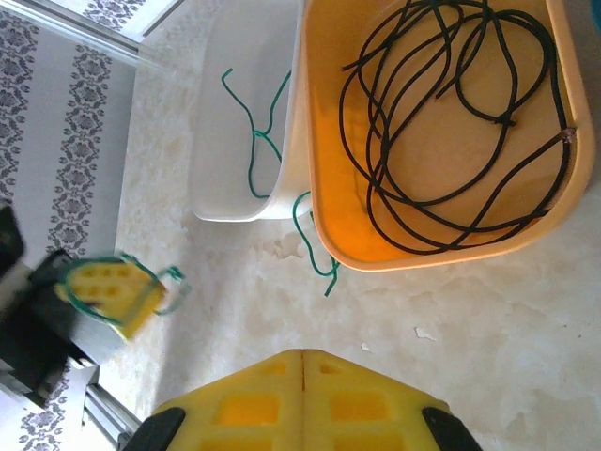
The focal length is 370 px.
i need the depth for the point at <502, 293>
~9.1 inches
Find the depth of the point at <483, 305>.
~9.4 inches
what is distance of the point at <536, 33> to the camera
~8.9 inches
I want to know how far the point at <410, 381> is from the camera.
~10.5 inches
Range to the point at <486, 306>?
~9.3 inches
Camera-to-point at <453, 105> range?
~10.4 inches
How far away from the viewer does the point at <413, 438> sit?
~2.2 inches
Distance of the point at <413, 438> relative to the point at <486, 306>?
~8.2 inches
